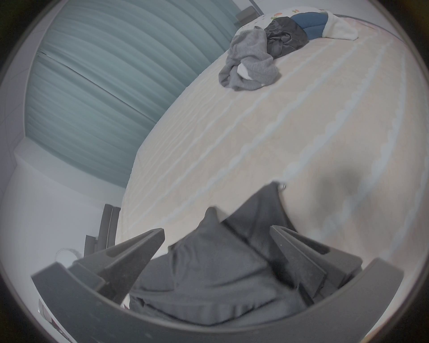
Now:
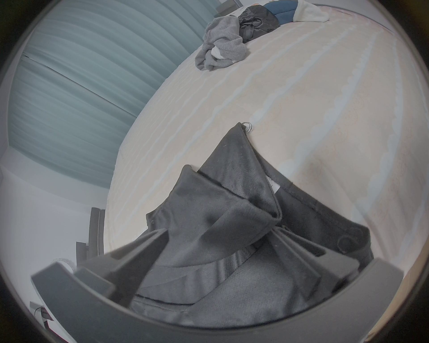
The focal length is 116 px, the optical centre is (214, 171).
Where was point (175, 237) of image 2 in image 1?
[197, 272]
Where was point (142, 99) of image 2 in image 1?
[161, 104]
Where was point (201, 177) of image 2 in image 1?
[228, 230]
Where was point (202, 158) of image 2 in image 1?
[229, 204]
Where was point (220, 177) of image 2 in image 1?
[247, 233]
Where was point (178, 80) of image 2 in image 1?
[199, 92]
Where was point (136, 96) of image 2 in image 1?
[155, 101]
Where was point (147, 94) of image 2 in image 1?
[167, 100]
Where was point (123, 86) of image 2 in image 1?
[143, 92]
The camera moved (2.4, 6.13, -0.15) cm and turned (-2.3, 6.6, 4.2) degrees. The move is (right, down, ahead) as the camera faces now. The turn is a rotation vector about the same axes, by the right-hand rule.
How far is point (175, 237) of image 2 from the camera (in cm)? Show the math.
In image 1: (197, 272)
Lens distortion: too large to triangulate
Estimated depth ≈ 14.7 cm
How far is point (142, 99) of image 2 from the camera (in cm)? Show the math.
In image 1: (161, 104)
Lens distortion: too large to triangulate
Estimated depth ≈ 110.2 cm
